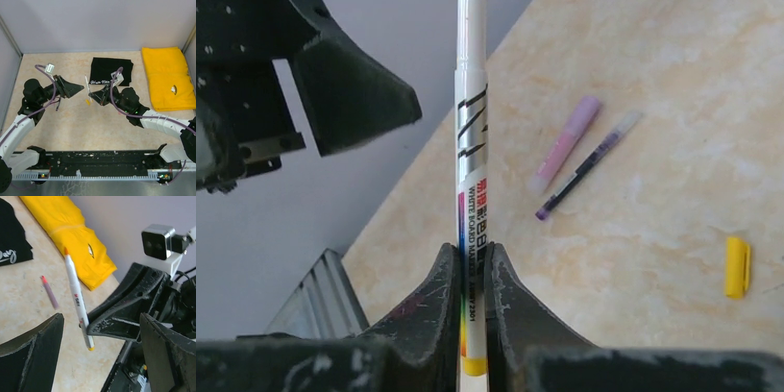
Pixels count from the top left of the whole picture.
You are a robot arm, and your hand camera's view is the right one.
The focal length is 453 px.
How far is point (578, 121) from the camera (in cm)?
46.7
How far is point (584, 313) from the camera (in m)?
0.374
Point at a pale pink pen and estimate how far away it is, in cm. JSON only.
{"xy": [567, 141], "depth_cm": 46.6}
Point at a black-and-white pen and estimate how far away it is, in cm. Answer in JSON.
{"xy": [473, 124], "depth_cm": 13.4}
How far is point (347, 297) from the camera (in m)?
0.623
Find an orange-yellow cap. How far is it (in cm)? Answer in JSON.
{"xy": [736, 267], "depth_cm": 30.3}
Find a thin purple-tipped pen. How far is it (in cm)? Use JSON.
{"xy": [590, 162], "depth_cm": 44.0}
